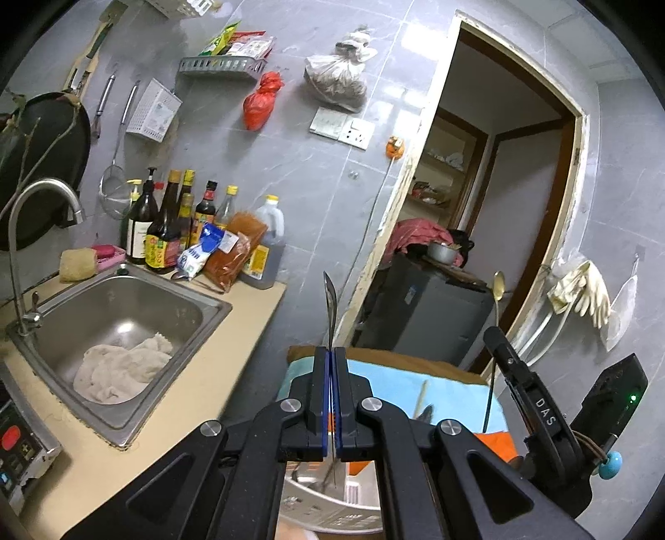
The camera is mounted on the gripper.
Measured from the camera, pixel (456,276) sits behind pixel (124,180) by 78.0 cm.
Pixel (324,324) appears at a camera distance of 84.4 cm.
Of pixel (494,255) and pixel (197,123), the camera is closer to pixel (197,123).
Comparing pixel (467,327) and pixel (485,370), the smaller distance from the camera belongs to pixel (485,370).
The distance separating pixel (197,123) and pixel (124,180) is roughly 29.5 cm.
